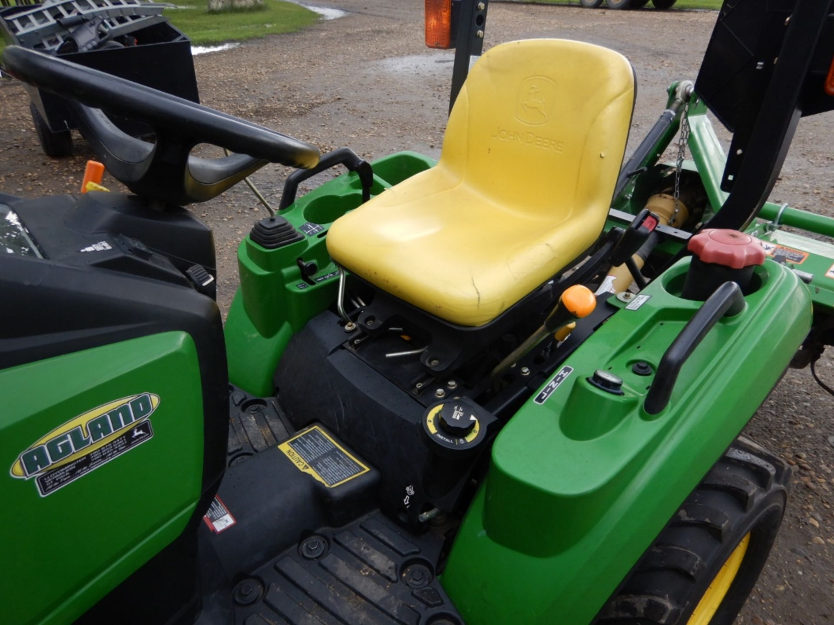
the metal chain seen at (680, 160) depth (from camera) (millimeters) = 1705
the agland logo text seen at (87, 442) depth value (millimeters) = 811
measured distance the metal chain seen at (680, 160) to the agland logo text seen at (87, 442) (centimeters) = 133
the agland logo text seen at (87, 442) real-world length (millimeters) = 161
